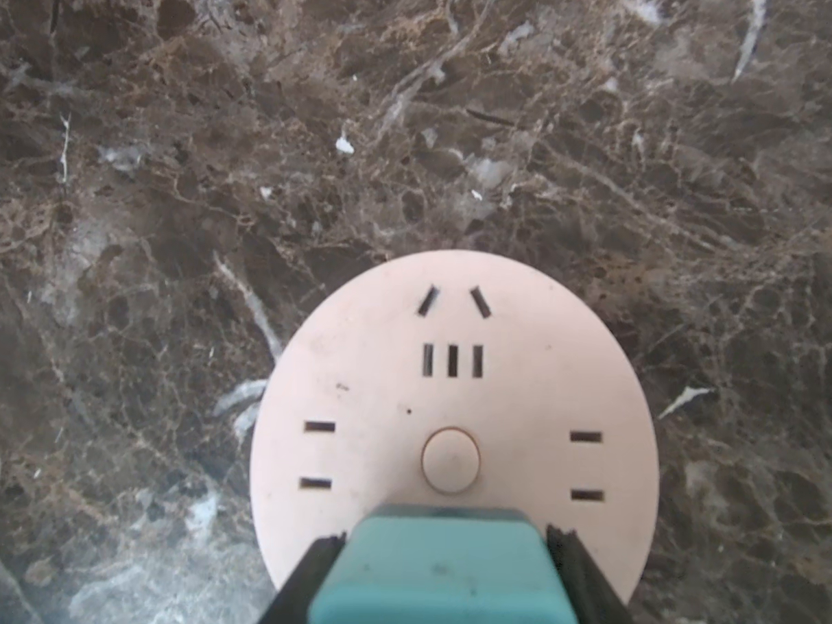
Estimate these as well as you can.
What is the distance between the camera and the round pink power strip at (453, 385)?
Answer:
About 11.2 cm.
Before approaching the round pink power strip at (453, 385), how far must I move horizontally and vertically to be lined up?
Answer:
Move 0.1 cm right and 2.0 cm up.
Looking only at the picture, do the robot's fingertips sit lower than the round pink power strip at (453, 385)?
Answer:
Yes.
